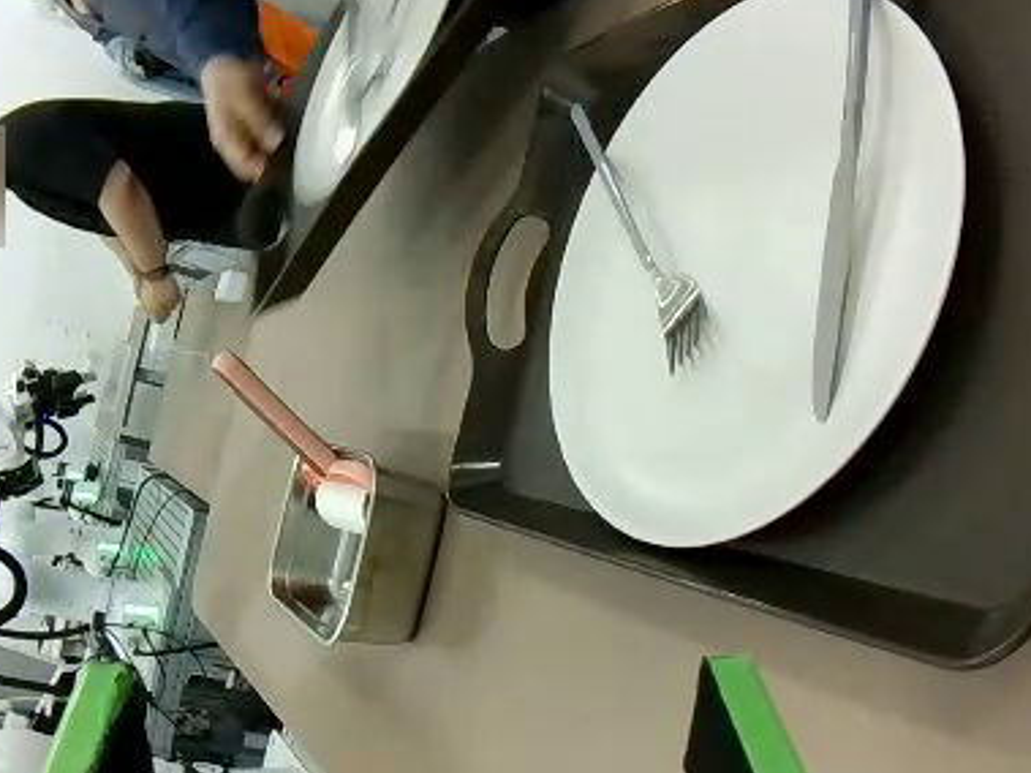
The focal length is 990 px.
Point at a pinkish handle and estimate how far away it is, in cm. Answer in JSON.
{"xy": [229, 363], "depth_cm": 65.4}
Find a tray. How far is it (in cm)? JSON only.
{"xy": [931, 553], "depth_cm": 30.5}
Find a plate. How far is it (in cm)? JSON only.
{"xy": [689, 458], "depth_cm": 41.8}
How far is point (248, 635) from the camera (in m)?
0.973
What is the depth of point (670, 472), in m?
0.426
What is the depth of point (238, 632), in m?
0.999
